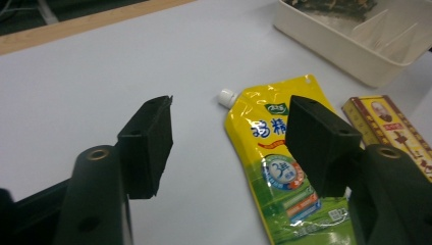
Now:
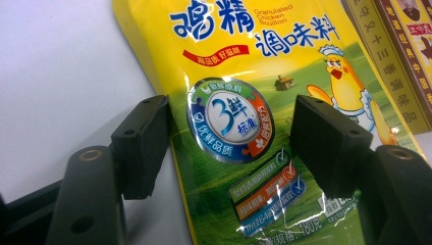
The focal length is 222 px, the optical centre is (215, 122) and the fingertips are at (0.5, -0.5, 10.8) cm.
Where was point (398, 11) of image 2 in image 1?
[375, 117]
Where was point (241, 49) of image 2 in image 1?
[283, 141]
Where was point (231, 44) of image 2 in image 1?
[279, 139]
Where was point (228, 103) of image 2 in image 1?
[280, 164]
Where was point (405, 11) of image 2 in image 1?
[380, 117]
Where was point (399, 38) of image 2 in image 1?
[377, 132]
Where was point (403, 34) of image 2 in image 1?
[380, 130]
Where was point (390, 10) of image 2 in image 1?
[369, 117]
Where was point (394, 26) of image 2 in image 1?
[373, 125]
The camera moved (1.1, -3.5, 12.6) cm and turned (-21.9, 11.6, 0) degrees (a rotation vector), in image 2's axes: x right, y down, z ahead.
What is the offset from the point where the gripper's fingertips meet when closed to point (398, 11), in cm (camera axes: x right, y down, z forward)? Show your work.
Match in image 1: (375, 117)
Lens distortion: small
With the camera's turn undone = (375, 117) rotated by (21.9, -11.6, 0) degrees = (324, 33)
Disparity in x = 324 − 398 = -74 px
Pixels from centre = 324 − 215 = 109 px
Depth = (focal length × move right − pixels from centre × move ahead) / disparity = (222 × 1.1 − 109 × 12.6) / (-74) = (244.2 − 1373.4) / (-74) = -1129.2 / (-74) = 15.3 cm
Right of the camera = (x − centre x) × depth / focal length = (398 − 215) × 15.3 / 222 = 12.6 cm
Down from the camera = (y − centre y) × depth / focal length = (11 − 122) × 15.3 / 222 = -7.7 cm
Offset = (right, down, depth) − fingertips = (12.6, -7.7, 15.3) − (0.5, -0.5, 10.8) = (12.1, -7.2, 4.5) cm
Is that point where the fingertips would close? no
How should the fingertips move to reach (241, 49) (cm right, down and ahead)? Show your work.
Match in image 1: (283, 141)
Lens distortion: small
With the camera's turn undone = (283, 141) rotated by (21.9, -11.6, 0) degrees = (237, 55)
Disparity in y = 55 − 49 = 6 px, too small to triangulate
Depth by eye ≈ 11.4 cm
Right of the camera = (x − centre x) × depth / focal length = (241 − 215) × 11.4 / 222 = 1.3 cm
Down from the camera = (y − centre y) × depth / focal length = (49 − 122) × 11.4 / 222 = -3.7 cm
Offset = (right, down, depth) − fingertips = (1.3, -3.7, 11.4) − (0.5, -0.5, 10.8) = (0.8, -3.2, 0.6) cm
Is that point where the fingertips would close? no
